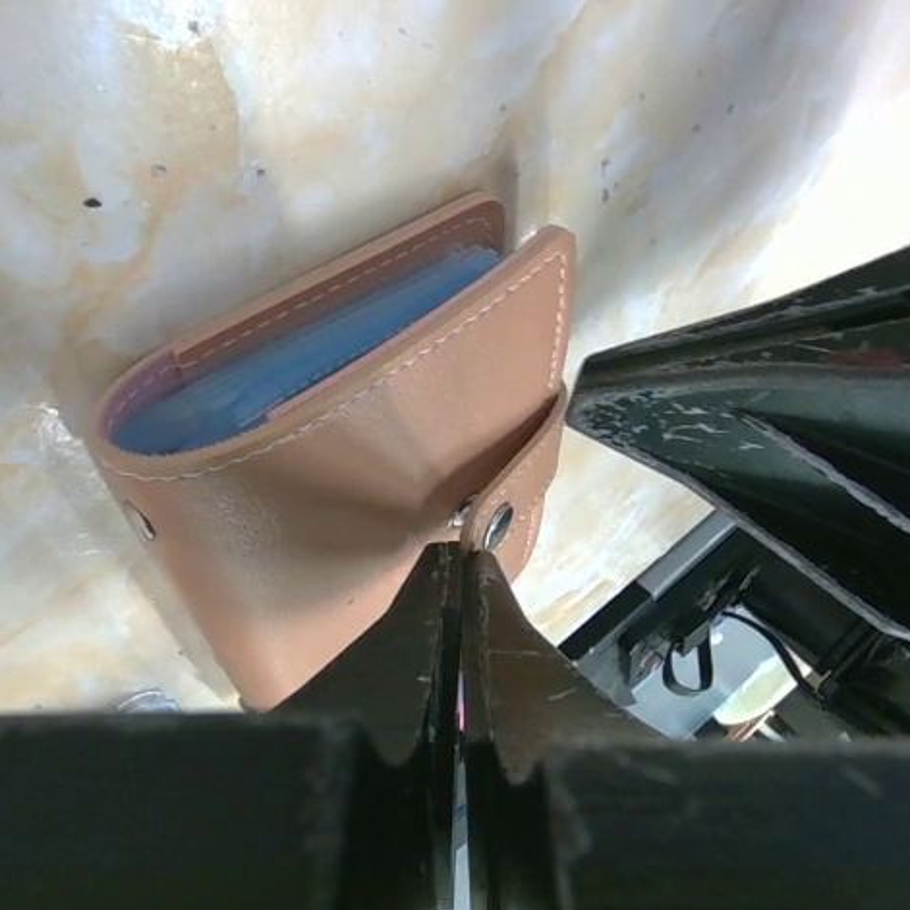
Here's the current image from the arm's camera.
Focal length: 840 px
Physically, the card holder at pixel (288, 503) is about 0.074 m in length.
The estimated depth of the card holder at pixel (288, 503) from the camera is 0.116 m.
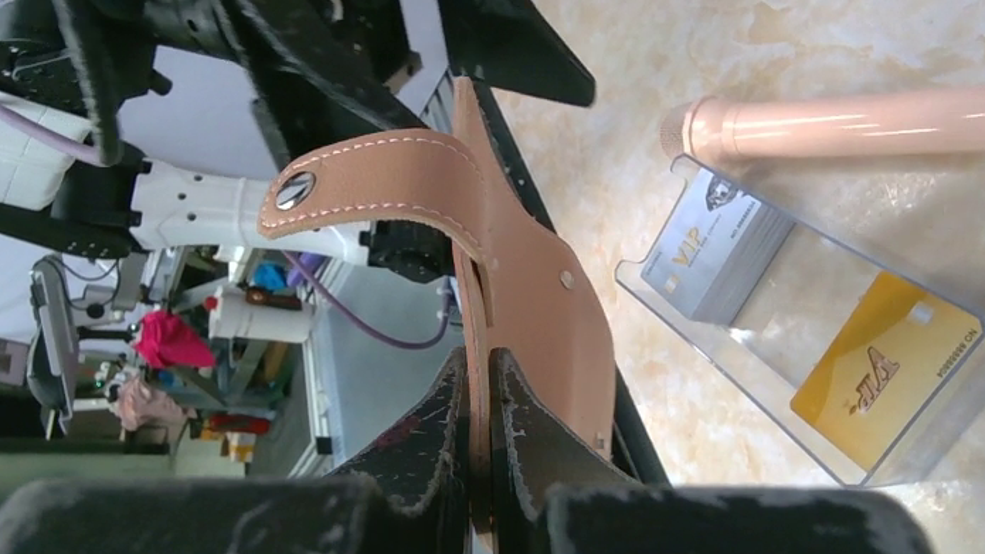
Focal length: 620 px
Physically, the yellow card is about 0.084 m in length.
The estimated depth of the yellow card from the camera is 0.279 m.
